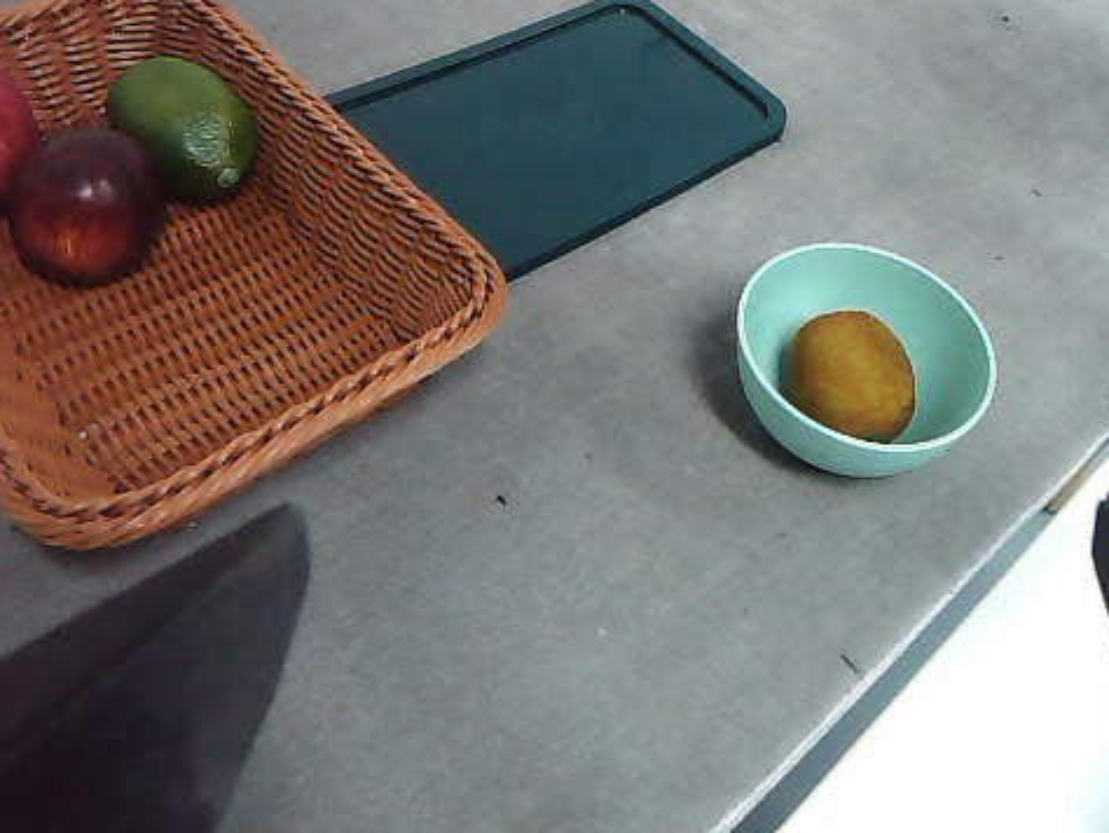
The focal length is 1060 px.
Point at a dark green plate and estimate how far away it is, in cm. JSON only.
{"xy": [553, 125], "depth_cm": 61.8}
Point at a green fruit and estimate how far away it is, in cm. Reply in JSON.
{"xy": [186, 125], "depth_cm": 48.3}
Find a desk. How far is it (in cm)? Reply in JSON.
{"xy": [712, 485], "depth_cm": 47.5}
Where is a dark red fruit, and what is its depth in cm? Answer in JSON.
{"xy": [87, 202], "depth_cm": 44.2}
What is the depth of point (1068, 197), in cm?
66.5
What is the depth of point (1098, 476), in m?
0.52
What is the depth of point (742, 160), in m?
0.63
